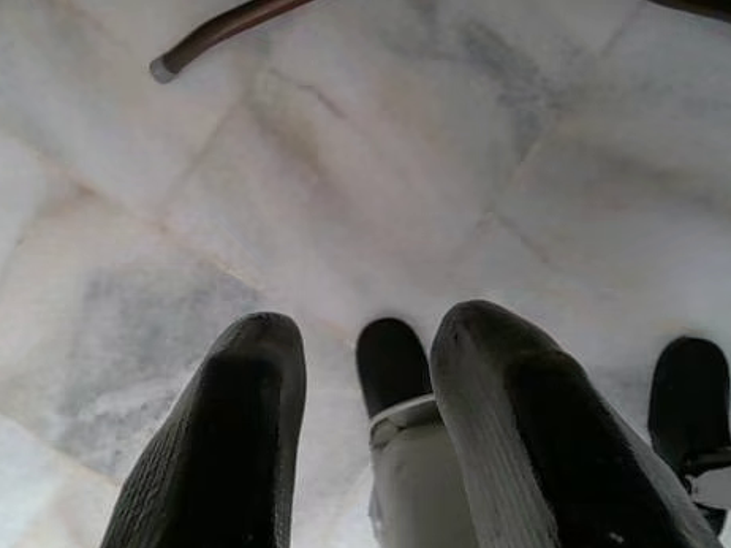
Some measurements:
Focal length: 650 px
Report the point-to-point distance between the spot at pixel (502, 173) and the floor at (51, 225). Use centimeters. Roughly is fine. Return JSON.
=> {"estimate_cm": 48}
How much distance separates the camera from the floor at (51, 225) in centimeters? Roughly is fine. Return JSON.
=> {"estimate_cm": 68}
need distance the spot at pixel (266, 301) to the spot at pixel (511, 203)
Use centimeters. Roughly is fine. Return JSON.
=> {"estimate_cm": 27}
